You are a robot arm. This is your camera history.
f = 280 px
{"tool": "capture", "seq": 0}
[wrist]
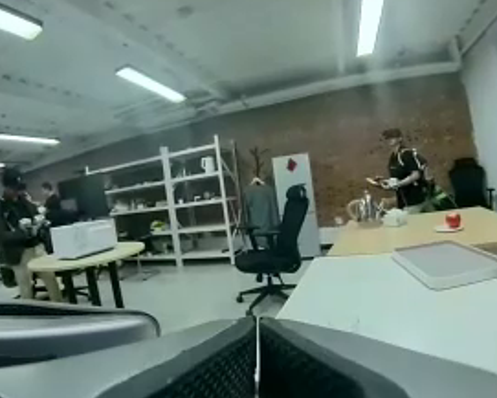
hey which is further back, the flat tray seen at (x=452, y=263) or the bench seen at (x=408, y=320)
The flat tray.
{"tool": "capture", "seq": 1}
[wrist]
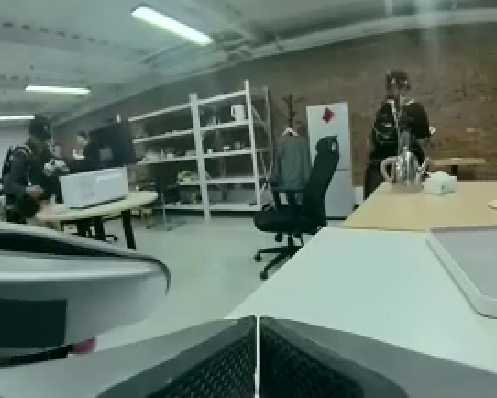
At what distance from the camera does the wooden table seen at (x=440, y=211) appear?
About 91.8 centimetres.
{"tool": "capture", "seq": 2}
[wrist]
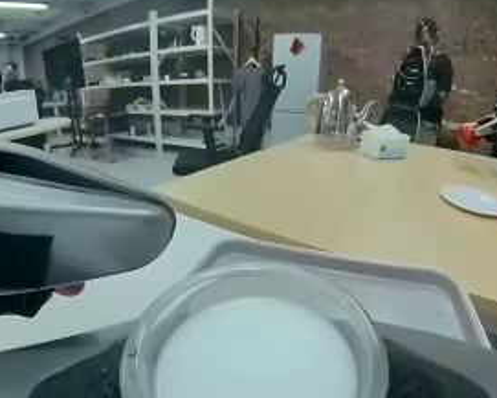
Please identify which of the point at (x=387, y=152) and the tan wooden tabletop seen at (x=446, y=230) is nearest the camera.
The tan wooden tabletop seen at (x=446, y=230).
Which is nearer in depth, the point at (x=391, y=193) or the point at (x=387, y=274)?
The point at (x=387, y=274).
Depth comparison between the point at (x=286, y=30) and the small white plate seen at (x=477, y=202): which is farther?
The point at (x=286, y=30).
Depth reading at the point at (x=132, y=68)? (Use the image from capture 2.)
About 398.1 centimetres.
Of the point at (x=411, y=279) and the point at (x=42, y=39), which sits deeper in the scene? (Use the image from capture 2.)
The point at (x=42, y=39).
